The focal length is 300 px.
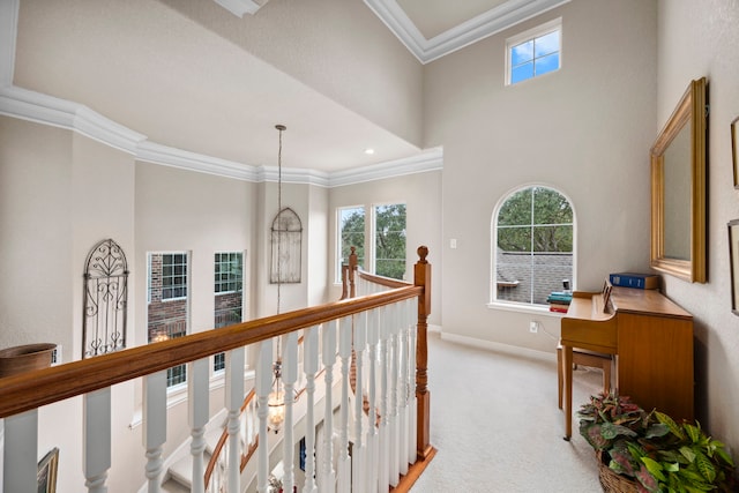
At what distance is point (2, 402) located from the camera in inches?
20.1

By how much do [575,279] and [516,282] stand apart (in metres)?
0.61

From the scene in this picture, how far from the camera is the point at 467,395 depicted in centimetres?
258

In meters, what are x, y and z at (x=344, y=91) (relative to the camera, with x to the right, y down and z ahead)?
(-0.25, -1.54, 2.97)

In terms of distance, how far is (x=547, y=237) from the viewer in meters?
3.38

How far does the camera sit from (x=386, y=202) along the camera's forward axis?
5316 mm

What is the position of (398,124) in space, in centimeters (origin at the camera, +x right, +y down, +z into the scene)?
(37, -155, 379)

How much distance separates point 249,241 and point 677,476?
5560mm

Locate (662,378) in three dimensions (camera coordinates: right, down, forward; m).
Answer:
(1.53, 0.69, 1.56)

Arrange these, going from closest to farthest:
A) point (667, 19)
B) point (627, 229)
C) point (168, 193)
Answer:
point (667, 19) < point (627, 229) < point (168, 193)

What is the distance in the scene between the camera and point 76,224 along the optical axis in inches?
115

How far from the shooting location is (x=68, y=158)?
9.39 ft

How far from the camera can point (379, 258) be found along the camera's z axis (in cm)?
547

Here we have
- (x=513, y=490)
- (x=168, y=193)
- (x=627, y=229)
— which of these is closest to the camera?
(x=513, y=490)

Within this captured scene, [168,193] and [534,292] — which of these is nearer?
[534,292]

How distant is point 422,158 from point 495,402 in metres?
3.55

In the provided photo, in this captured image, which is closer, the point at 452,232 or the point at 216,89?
the point at 216,89

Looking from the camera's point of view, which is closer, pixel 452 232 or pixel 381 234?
pixel 452 232

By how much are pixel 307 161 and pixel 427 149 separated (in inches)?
78.7

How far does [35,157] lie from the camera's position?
8.88 ft

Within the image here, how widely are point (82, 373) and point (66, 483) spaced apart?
362cm

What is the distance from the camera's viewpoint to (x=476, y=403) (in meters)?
2.45

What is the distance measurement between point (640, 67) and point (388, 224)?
361cm
